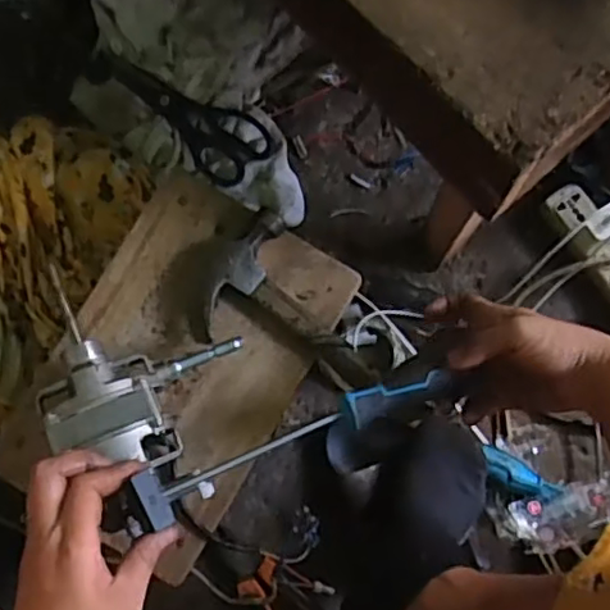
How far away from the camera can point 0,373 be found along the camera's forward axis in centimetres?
70.3

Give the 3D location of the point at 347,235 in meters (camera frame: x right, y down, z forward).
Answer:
(0.045, -0.073, 0.775)

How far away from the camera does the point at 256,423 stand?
57.8cm

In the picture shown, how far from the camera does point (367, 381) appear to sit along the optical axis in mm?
572

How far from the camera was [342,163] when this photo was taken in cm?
79.7

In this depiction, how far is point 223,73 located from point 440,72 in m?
0.357

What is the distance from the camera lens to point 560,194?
2.485ft

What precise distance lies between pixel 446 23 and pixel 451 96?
47mm

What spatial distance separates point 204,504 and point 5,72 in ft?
1.740

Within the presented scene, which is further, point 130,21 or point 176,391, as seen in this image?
point 130,21

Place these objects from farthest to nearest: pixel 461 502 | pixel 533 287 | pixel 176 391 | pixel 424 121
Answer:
pixel 533 287 > pixel 461 502 > pixel 176 391 > pixel 424 121

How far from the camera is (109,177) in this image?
70.0 cm

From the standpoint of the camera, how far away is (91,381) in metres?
0.489

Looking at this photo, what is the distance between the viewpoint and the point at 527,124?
17.71 inches

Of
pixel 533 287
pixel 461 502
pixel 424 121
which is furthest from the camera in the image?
pixel 533 287

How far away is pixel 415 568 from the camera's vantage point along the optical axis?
586 millimetres

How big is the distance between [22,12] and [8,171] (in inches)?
8.14

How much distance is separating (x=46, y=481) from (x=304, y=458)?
318 millimetres

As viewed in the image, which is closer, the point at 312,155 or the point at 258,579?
the point at 258,579

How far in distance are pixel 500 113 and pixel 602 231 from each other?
0.298 metres

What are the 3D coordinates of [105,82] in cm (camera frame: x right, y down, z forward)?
(-20.6, -22.9, 77.4)

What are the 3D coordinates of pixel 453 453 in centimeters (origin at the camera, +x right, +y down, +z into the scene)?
(13.5, 13.5, 66.3)

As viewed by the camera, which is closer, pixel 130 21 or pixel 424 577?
pixel 424 577
